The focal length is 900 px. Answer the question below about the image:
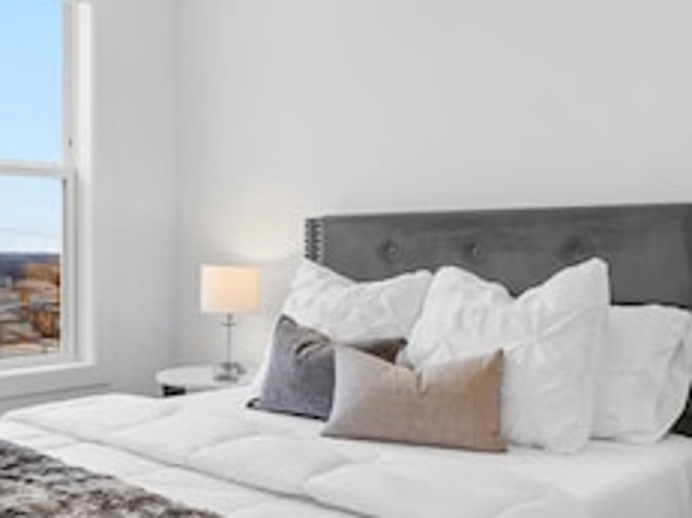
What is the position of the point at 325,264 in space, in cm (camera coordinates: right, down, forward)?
(-10, 2, 368)

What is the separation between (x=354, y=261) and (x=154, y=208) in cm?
128

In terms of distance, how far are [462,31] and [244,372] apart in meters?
1.71

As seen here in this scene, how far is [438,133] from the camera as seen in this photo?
11.4 feet

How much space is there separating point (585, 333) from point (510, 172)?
828 mm

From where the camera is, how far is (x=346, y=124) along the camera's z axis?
3745mm

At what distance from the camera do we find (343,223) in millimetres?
3627

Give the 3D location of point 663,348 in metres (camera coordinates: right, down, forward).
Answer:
(0.88, 0.26, 2.73)

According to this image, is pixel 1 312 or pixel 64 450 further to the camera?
pixel 1 312

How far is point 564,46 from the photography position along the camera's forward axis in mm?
3151

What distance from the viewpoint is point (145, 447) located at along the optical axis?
225 cm

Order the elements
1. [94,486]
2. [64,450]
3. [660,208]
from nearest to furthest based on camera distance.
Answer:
[94,486] → [64,450] → [660,208]

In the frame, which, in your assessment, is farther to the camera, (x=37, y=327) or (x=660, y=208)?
(x=37, y=327)

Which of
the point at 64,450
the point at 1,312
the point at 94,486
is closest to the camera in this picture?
the point at 94,486

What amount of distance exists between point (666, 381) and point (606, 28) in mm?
1143

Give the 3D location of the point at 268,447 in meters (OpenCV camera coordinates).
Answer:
(-0.19, 0.45, 2.13)

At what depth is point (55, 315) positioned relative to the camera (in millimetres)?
4093

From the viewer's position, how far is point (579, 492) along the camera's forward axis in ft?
7.06

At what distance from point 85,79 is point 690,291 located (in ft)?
9.01

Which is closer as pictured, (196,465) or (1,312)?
(196,465)

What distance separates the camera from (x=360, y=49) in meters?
3.69

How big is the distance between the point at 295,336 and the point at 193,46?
79.3 inches

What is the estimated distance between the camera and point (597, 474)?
7.59ft
